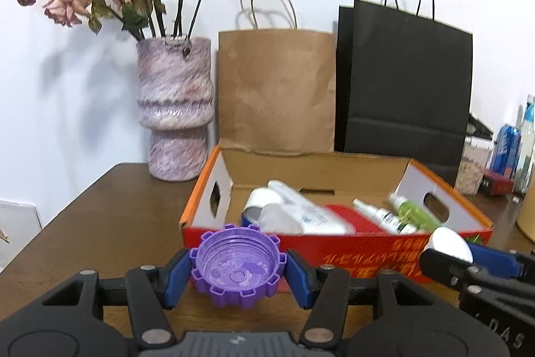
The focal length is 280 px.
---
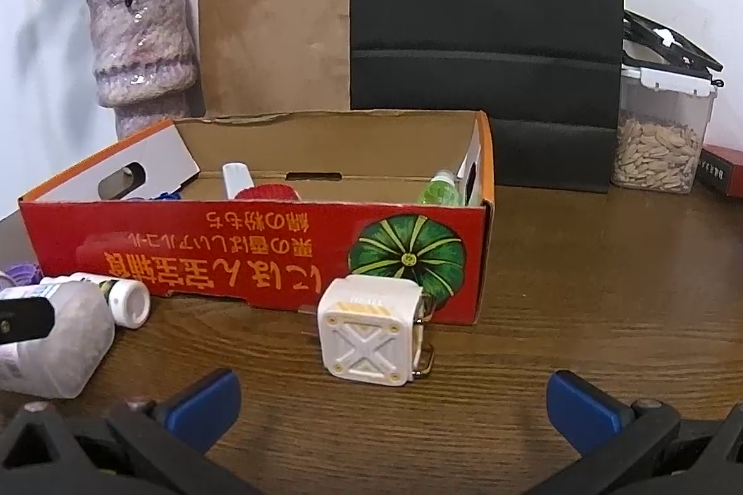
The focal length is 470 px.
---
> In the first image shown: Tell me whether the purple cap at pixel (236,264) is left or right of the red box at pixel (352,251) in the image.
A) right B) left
B
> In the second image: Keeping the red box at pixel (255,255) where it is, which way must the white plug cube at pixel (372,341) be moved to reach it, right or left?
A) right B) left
B
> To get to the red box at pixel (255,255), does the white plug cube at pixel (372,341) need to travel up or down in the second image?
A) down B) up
B
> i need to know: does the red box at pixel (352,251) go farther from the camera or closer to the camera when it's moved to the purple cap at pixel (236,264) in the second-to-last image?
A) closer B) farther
A
